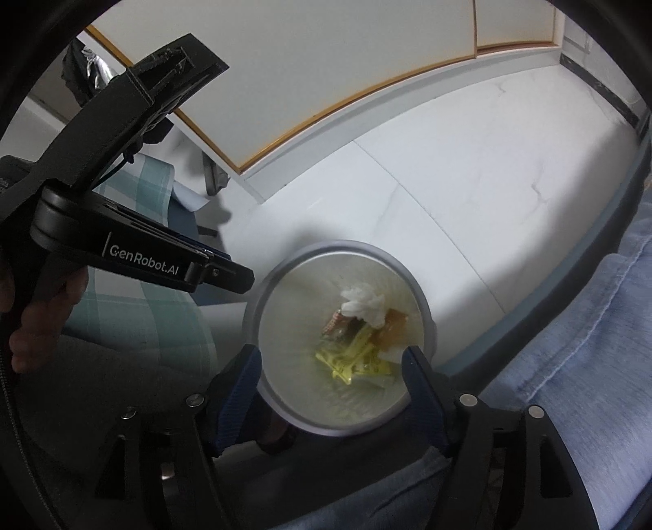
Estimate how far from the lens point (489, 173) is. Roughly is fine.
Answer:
19 inches
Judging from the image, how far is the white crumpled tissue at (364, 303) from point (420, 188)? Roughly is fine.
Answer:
13 inches
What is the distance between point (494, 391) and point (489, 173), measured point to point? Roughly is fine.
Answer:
23 inches
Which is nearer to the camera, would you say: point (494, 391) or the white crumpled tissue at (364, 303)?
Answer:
point (494, 391)
